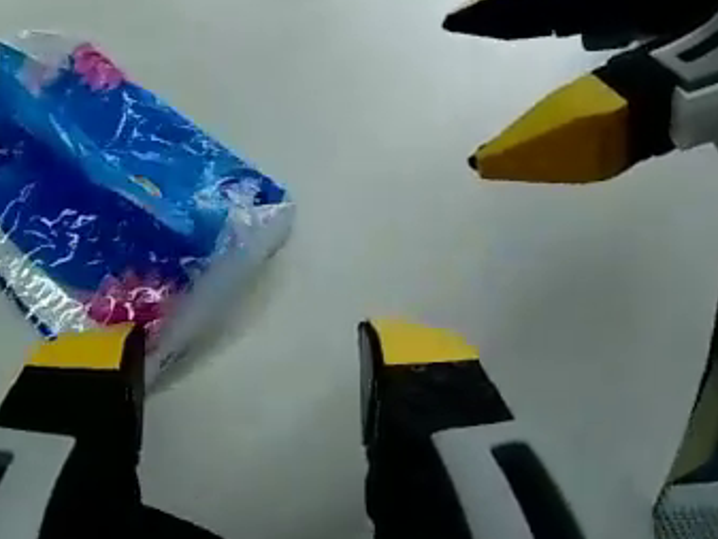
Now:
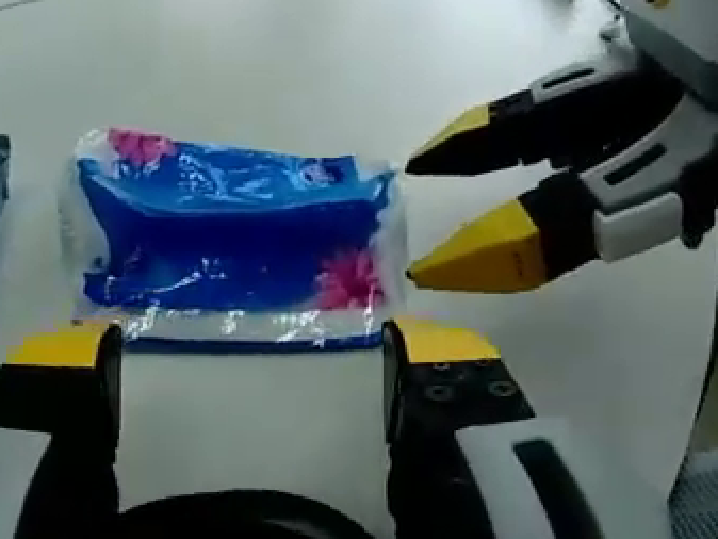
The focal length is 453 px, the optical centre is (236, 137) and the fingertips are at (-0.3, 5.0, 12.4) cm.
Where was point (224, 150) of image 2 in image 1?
[159, 104]
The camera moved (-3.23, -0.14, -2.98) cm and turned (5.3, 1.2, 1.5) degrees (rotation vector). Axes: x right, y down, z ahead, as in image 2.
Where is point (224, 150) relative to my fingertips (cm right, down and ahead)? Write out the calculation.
Same point in image 1: (159, 104)
Lens distortion: small
With the camera's turn undone = (159, 104) rotated by (-5.3, -1.2, -1.5) degrees = (149, 148)
Shift in x = 149 - 224 = -75 px
Pixels from centre = 149 - 236 = -87 px
Depth = (focal length × move right - pixels from centre × move ahead) / shift = (453 × (-3.23) - (-87) × (-2.98)) / (-75) = (-1463.19 - 259.26) / (-75) = -1722.45 / (-75) = 23.0 cm
Right of the camera = (x - centre x) × depth / focal length = (224 - 236) × 23.0 / 453 = -0.6 cm
Down from the camera = (y - centre y) × depth / focal length = (150 - 137) × 23.0 / 453 = 0.7 cm
Offset = (right, down, depth) - fingertips = (-0.6, 0.7, 23.0) - (-0.3, 5.0, 12.4) = (-0.3, -4.3, 10.6) cm
Would closing now pinch that exact spot? no
